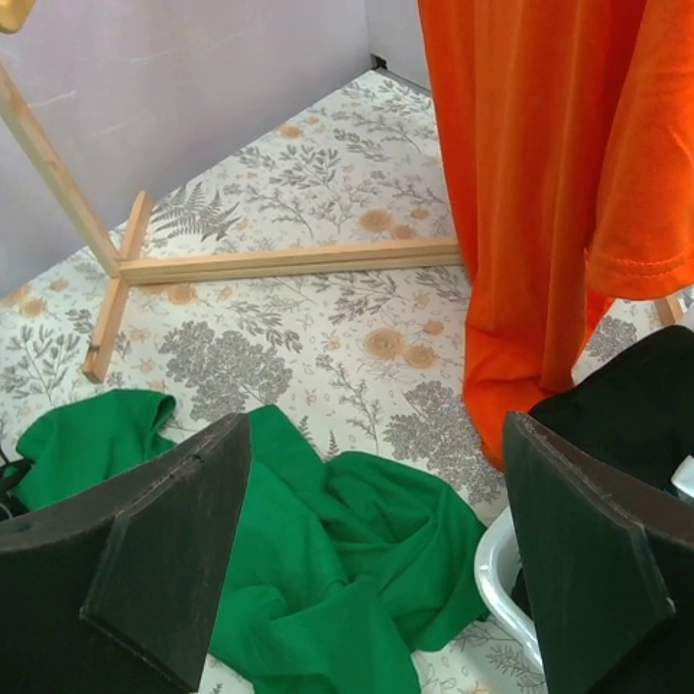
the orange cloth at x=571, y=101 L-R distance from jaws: Right by 96 millimetres
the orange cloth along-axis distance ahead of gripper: 197 millimetres
